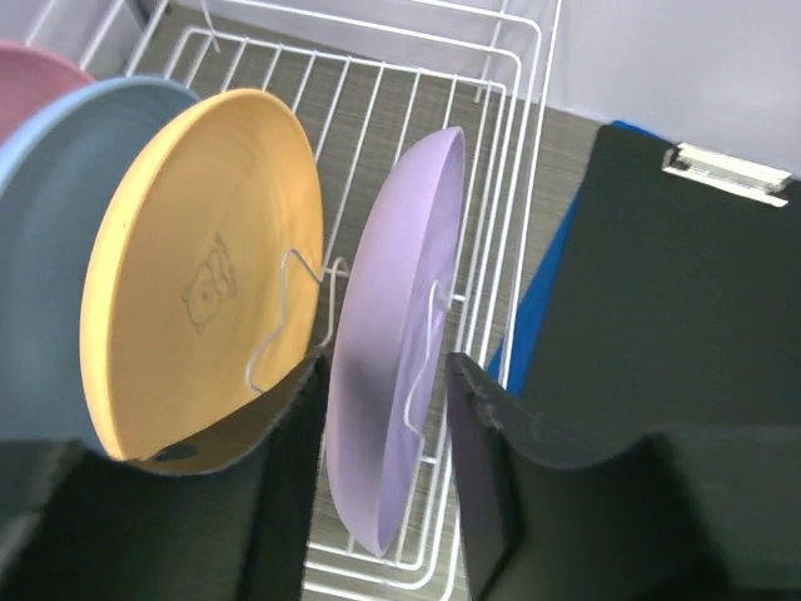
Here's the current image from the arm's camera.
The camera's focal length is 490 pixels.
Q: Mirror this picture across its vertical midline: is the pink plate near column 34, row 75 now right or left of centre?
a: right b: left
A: a
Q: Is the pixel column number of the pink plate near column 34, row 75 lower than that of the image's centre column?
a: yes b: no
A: a
